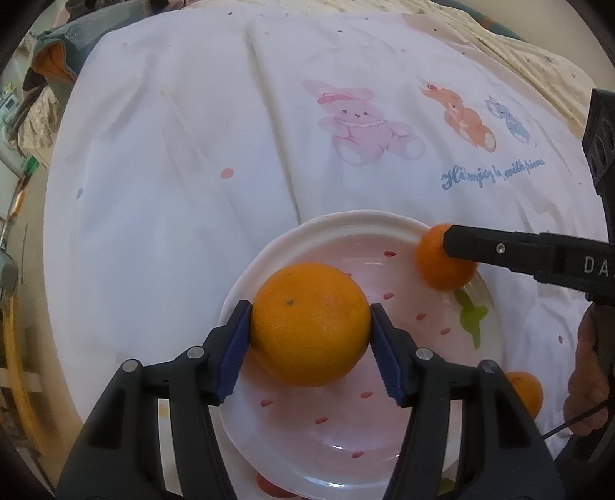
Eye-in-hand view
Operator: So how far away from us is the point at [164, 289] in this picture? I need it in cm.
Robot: It's about 13.2 centimeters away.
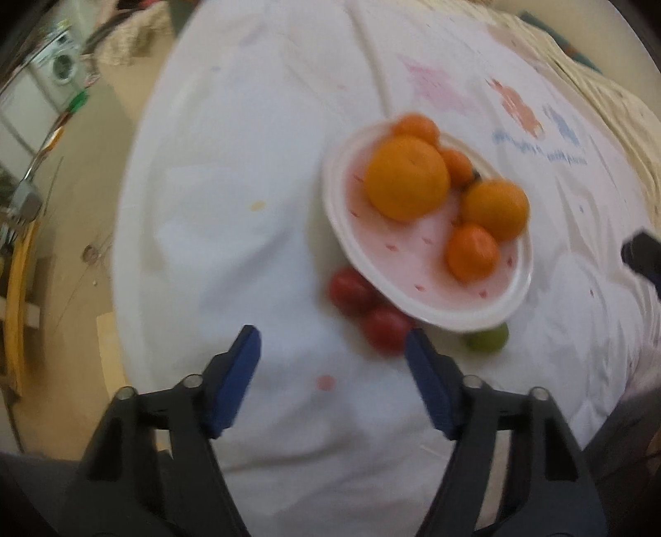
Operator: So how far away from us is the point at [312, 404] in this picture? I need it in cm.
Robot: It's about 13.6 centimeters away.
